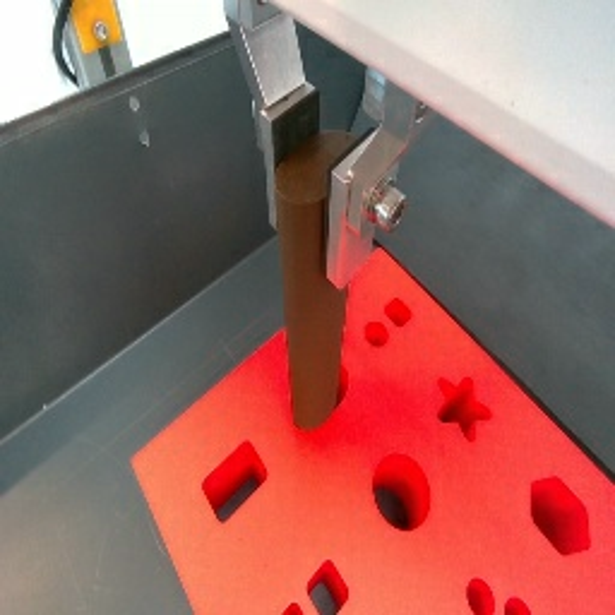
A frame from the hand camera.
**Question:** How much distance separates the camera from pixel (x=229, y=323)?
**Answer:** 34.1 cm.

**Question:** how far is it pixel (x=594, y=311) to pixel (x=229, y=323)
**Answer:** 29.8 cm.

**Question:** Quick sanity check: pixel (x=510, y=308) more than 20 cm out from the camera?
**Answer:** Yes.

**Question:** What depth does the camera see pixel (x=215, y=409) at?
**Answer:** 24.7 cm.

